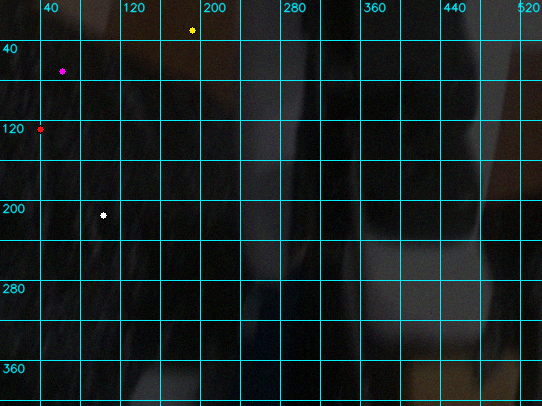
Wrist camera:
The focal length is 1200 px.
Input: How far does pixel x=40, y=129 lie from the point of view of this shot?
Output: The camera's distance to pixel x=40, y=129 comes out to 23.1 inches.
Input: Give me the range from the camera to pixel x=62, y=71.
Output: From the lens, pixel x=62, y=71 is about 23.7 inches away.
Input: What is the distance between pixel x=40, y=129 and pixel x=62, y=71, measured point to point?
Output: The real-world distance between pixel x=40, y=129 and pixel x=62, y=71 is approximately 1.3 inches.
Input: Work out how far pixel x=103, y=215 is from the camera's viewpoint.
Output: The distance between the lens and pixel x=103, y=215 is 23.8 inches.
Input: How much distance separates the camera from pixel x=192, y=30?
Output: The range from the camera to pixel x=192, y=30 is 72.2 inches.
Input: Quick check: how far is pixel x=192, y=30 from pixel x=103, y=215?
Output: The estimated distance from pixel x=103, y=215 to pixel x=192, y=30 is 49.6 inches.
